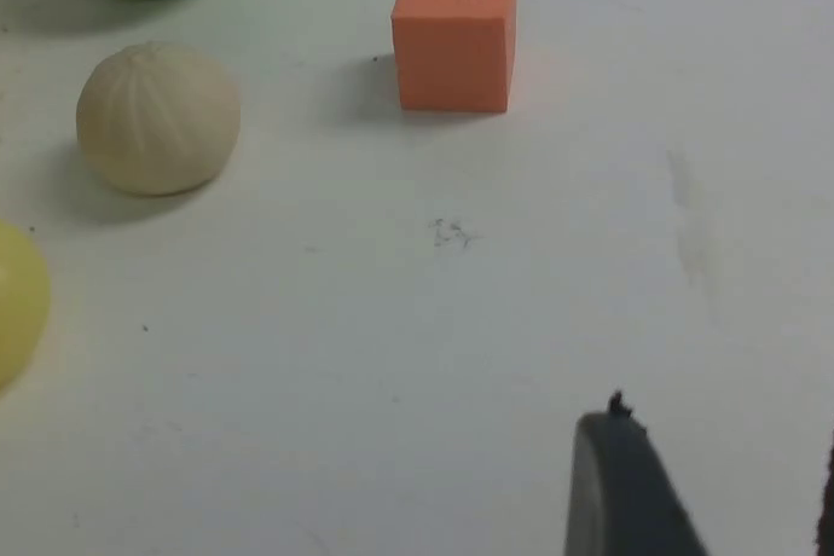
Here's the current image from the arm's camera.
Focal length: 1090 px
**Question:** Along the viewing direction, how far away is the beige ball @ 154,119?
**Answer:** 12.8 inches

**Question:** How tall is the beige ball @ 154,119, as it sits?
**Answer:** 1.5 inches

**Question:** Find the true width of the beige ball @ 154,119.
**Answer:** 2.0 inches

